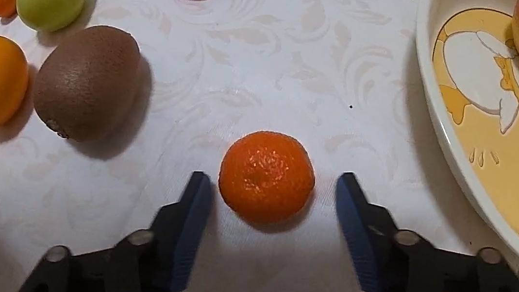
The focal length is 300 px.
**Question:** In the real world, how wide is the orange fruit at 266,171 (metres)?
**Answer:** 0.034

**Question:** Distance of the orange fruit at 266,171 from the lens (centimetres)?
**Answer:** 9.9

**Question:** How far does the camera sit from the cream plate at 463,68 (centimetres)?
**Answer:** 14.6

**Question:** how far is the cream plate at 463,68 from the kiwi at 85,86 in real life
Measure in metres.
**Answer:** 0.194

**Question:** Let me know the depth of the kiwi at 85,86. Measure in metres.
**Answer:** 0.108

